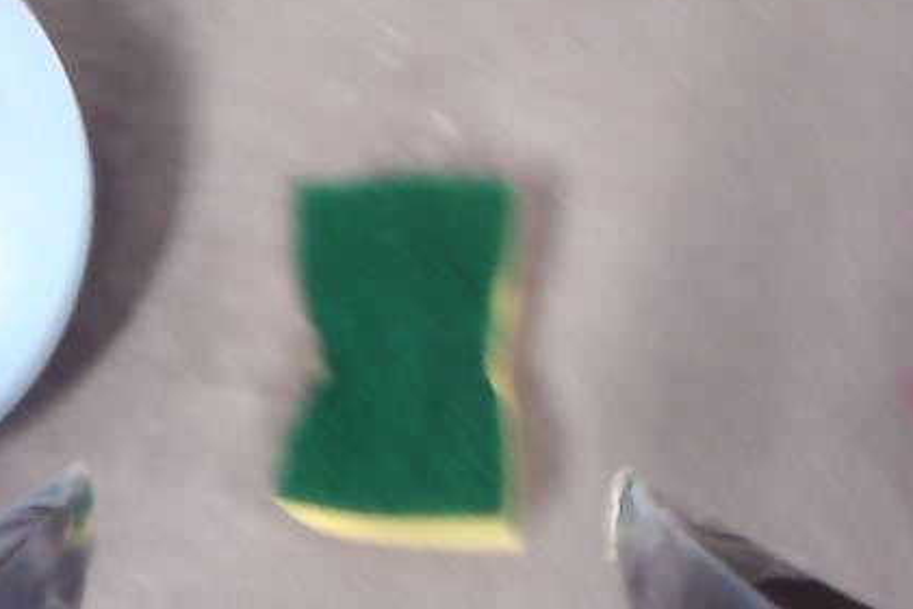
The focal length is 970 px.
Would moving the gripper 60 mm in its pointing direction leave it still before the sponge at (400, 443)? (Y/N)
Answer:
Y
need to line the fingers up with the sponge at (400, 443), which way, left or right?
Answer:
right
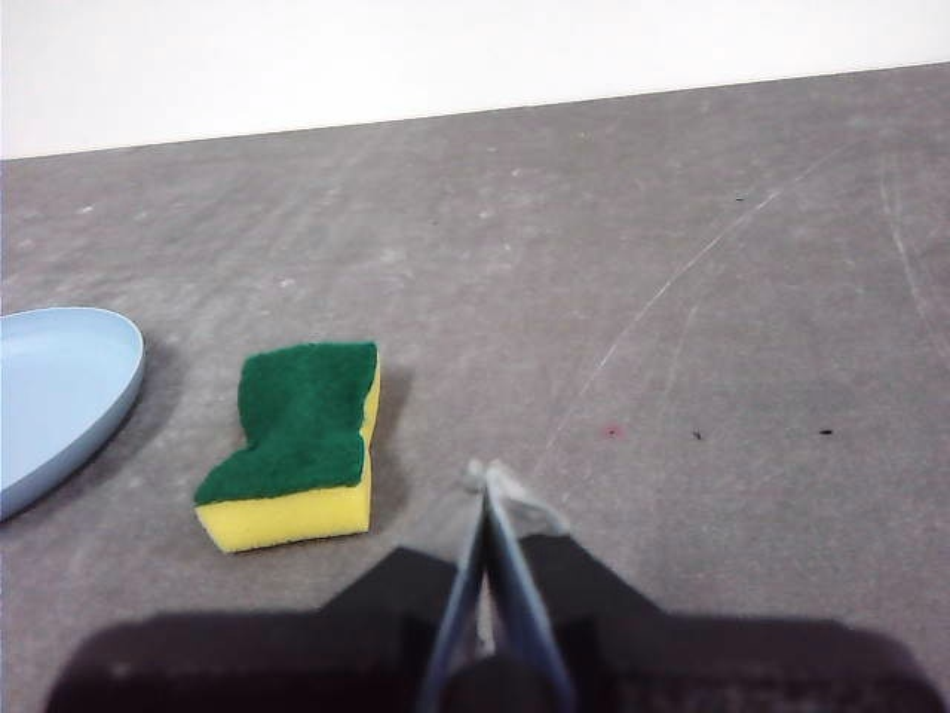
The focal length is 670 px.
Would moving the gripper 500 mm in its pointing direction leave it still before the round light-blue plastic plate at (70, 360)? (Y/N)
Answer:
N
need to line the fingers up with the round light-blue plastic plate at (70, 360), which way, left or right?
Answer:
left
